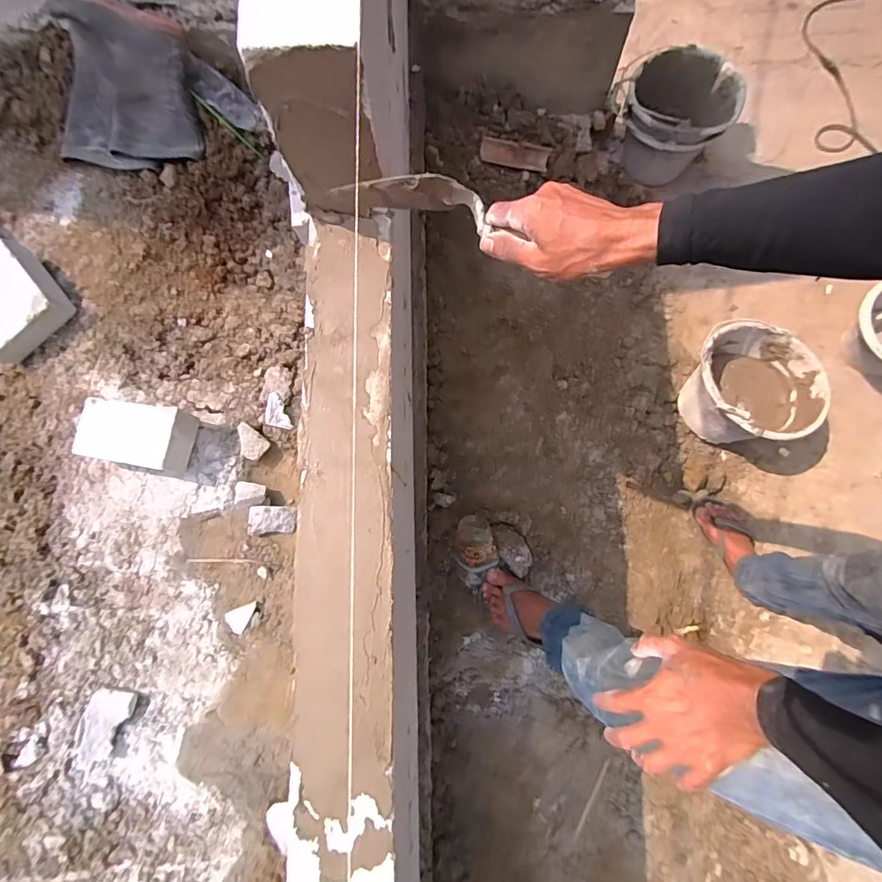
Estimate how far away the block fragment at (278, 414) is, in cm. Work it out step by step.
Edges: (275, 392), (275, 428)
Physical size ≈ 7.6 cm
Size in the image = 428 - 392 = 36 px
Focal length ≈ 470 px
Depth = focal length · physical size / size in the image = 470 · 7.6 / 36 = 99.2 cm
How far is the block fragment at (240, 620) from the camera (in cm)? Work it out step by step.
Edges: (224, 622), (258, 605)
Physical size ≈ 7.2 cm
Size in the image = √((258 - 224)² + (622 - 605)²) = 38 px
Depth = focal length · physical size / size in the image = 470 · 7.2 / 38 = 89.1 cm
